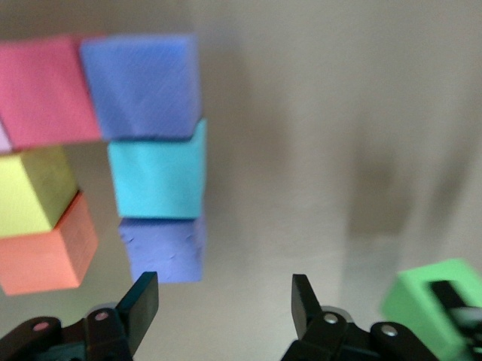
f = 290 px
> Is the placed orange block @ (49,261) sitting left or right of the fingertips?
Left
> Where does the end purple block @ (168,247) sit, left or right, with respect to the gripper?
Left
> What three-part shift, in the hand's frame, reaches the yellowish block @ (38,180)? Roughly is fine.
Left: 138 mm, up: 60 mm, forward: 49 mm
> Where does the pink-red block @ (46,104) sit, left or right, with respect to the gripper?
Left
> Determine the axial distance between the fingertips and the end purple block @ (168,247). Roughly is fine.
71 mm
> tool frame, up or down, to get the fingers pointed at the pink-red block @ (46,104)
Up
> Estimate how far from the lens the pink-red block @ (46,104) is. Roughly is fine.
176 mm
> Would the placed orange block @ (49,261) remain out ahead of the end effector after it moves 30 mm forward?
Yes
